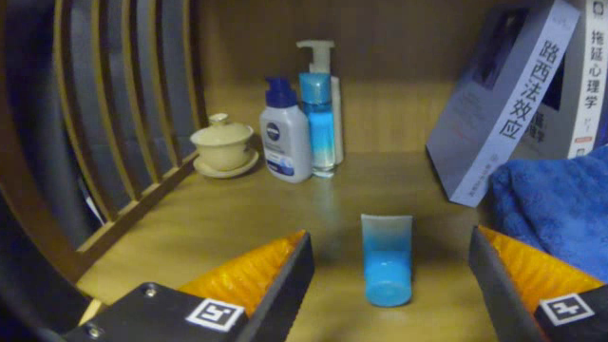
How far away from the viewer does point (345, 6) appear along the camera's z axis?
34.7cm

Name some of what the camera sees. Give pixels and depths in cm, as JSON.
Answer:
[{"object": "saucer", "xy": [230, 174], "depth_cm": 39.6}, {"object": "small blue tube", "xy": [389, 259], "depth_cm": 20.2}, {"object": "wooden countertop", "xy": [225, 224], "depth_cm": 31.7}, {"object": "crumpled blue towel", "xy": [600, 217], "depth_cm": 14.1}]

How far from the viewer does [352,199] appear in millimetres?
339

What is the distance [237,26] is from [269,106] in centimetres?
16.2

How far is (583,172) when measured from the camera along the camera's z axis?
0.184 meters

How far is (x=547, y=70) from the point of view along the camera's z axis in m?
0.195

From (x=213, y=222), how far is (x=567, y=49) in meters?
0.414

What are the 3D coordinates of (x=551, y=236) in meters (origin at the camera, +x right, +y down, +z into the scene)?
(0.151, 0.058, 0.151)

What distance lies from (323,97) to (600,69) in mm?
297

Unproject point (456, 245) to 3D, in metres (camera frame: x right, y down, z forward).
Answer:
(0.126, 0.080, 0.242)

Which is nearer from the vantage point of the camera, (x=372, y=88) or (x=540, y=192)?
(x=540, y=192)

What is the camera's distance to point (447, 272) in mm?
218

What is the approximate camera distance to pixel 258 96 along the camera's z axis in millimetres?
438

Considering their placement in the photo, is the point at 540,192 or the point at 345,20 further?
the point at 345,20

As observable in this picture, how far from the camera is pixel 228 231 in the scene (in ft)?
1.002

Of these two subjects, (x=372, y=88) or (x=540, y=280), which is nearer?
(x=540, y=280)

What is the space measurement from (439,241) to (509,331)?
18.7cm

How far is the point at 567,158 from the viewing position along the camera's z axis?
0.742 feet
